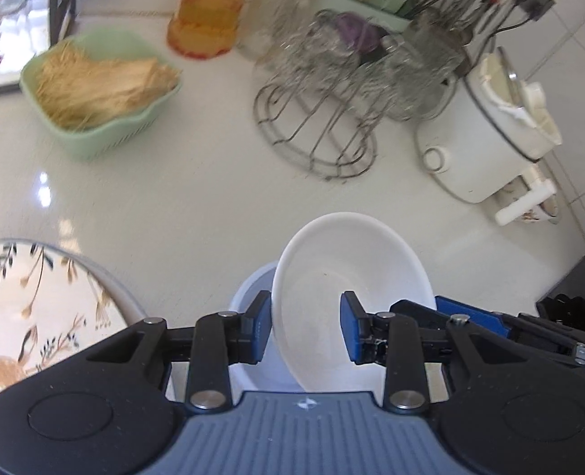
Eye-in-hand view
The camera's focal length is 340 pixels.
Of pixel <415, 272> and pixel <276, 153>, the one with the larger depth is pixel <276, 153>.
distance from pixel <415, 272> to pixel <549, 309> is roughly 456 mm
In this image, the depth of pixel <352, 105> is roughly 421 mm.
The distance between the camera and pixel <549, 309> comes out to 443 mm.
The distance between the camera and pixel <414, 128> comes out to 513 mm.
Pixel <368, 262> appears at a camera distance of 190 mm.
Pixel <289, 44> and pixel <352, 105> are 134 mm apart.
